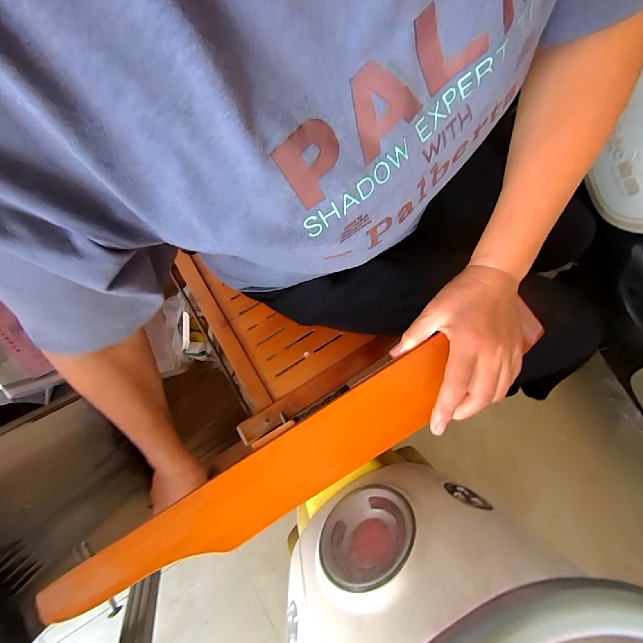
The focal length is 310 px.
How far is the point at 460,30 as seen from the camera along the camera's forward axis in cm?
17.2

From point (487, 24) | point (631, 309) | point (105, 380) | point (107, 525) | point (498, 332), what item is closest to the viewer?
point (487, 24)

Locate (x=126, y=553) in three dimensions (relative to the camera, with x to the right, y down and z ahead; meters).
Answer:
(-0.188, 0.224, 0.298)

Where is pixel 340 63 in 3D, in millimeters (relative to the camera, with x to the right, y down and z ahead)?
(10, -137, 164)

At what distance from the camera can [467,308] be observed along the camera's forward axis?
0.28 m

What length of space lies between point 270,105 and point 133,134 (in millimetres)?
68

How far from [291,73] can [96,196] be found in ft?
0.41

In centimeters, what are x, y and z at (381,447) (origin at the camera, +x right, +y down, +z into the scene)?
(6.0, 12.5, 30.6)

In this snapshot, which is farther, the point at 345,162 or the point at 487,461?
the point at 487,461

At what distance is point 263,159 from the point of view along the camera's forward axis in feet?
0.53

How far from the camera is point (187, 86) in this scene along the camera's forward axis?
0.14 m

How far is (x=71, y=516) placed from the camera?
0.44 meters

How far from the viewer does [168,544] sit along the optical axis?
0.979 ft

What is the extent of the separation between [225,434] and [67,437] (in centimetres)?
37.2

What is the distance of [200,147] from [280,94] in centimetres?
4.9

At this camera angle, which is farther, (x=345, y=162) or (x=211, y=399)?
(x=211, y=399)

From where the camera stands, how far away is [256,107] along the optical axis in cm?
15.2

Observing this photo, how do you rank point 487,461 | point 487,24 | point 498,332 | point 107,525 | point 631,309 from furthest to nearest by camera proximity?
point 487,461, point 631,309, point 107,525, point 498,332, point 487,24

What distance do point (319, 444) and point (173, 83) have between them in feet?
0.98

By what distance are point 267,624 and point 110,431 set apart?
56.6 centimetres

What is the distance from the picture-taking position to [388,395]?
1.045ft

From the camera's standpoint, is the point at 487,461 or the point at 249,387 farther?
the point at 487,461

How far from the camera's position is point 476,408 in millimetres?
289
